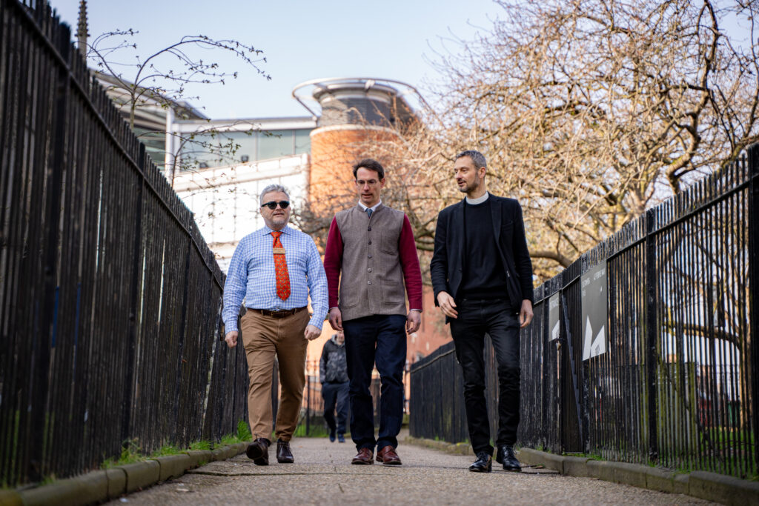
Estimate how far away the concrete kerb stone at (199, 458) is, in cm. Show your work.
Edge pixels: (187, 460), (215, 457)
Physical span ≈ 19.5 cm
Apparent span = √((215 − 187)² + (460 − 457)²) = 28 px
Focal length ≈ 910 px
Depth = focal length × physical span ÷ apparent span = 910 × 19.5 ÷ 28 = 633.8 cm
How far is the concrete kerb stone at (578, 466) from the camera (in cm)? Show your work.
Edge pixels: (564, 459), (591, 459)
Physical span ≈ 19.3 cm
Apparent span = 591 − 564 = 27 px
Depth = focal length × physical span ÷ apparent span = 910 × 19.3 ÷ 27 = 650.5 cm
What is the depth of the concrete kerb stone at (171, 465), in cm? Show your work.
Edge pixels: (159, 467), (191, 461)
Physical span ≈ 18.7 cm
Apparent span = √((191 − 159)² + (467 − 461)²) = 33 px
Depth = focal length × physical span ÷ apparent span = 910 × 18.7 ÷ 33 = 515.7 cm
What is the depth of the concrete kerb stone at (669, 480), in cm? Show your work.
Edge pixels: (646, 478), (687, 483)
Physical span ≈ 23.1 cm
Apparent span = √((687 − 646)² + (483 − 478)²) = 41 px
Depth = focal length × physical span ÷ apparent span = 910 × 23.1 ÷ 41 = 512.7 cm
